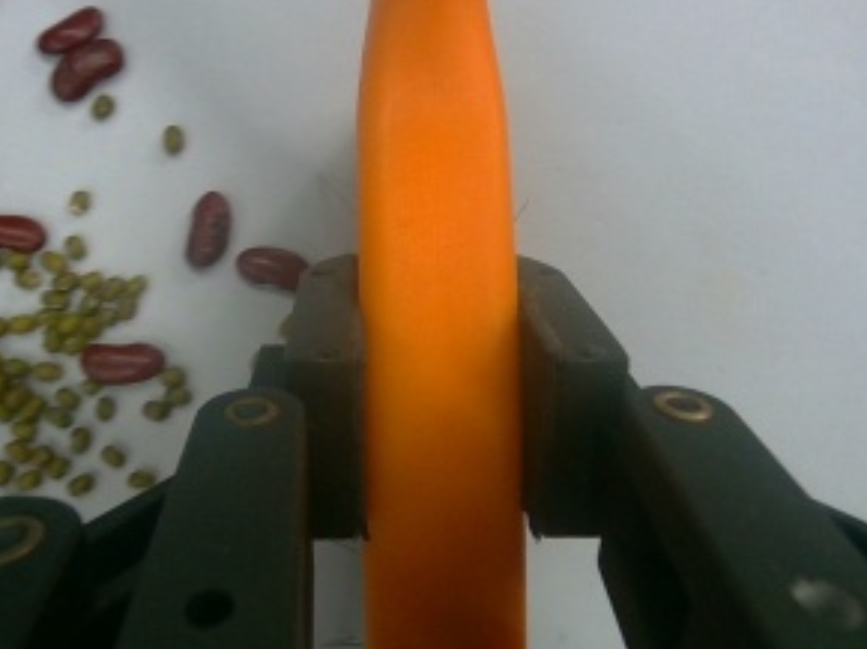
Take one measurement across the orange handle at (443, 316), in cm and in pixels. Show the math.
Real size ≈ 1.9 cm
Edge pixels: (366, 318), (516, 315)
Size in the image = √((516 − 366)² + (318 − 315)²) = 150 px
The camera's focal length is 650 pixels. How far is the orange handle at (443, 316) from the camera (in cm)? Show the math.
Distance = focal length × real size / size in the image = 650 × 1.9 / 150 = 8.2 cm
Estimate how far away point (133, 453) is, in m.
0.137
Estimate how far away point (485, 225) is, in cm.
8.0
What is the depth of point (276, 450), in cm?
6.6
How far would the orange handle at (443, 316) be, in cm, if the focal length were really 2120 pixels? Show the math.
Distance = focal length × real size / size in the image = 2120 × 1.9 / 150 = 26.9 cm
